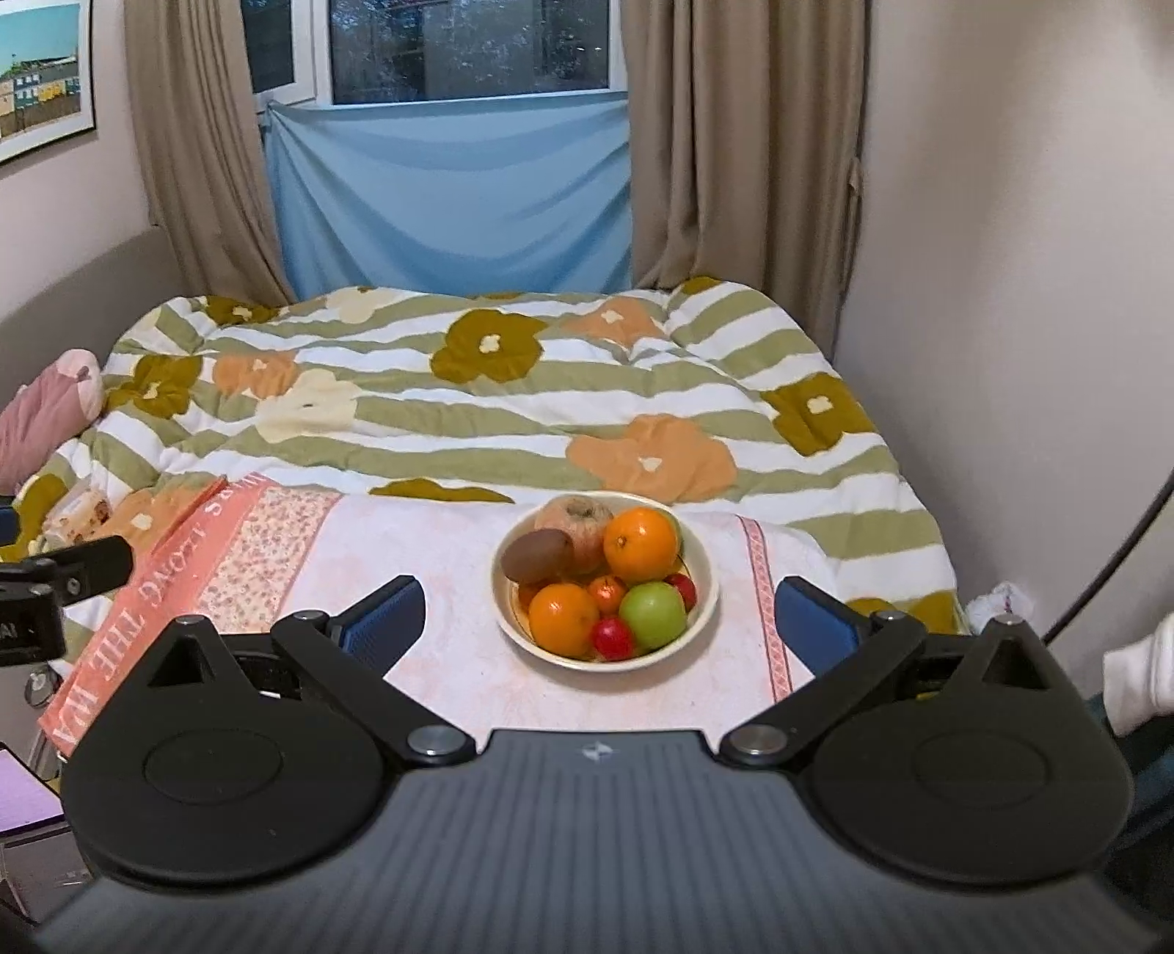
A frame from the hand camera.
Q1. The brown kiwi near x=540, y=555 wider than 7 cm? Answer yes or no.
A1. No

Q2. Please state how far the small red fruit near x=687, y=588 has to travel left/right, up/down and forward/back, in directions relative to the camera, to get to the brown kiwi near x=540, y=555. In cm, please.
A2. 12.0 cm left, 3.5 cm up and 3.1 cm back

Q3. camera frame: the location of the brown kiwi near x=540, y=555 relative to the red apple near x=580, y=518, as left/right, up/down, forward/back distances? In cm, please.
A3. 3.0 cm left, 2.3 cm down and 4.6 cm back

